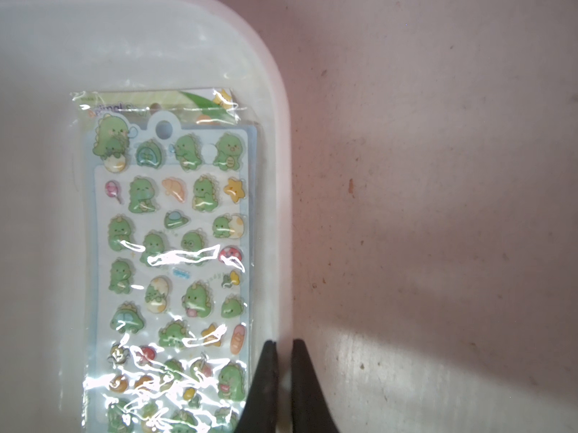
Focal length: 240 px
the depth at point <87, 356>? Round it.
approximately 15 centimeters

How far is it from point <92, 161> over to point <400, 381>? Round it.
approximately 20 centimeters

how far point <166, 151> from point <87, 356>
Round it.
approximately 13 centimeters

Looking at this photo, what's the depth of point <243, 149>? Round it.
approximately 13 centimeters

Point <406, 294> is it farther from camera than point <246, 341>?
no

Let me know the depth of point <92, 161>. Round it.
approximately 14 centimeters

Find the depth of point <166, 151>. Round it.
approximately 13 centimeters

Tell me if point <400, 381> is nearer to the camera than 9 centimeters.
no

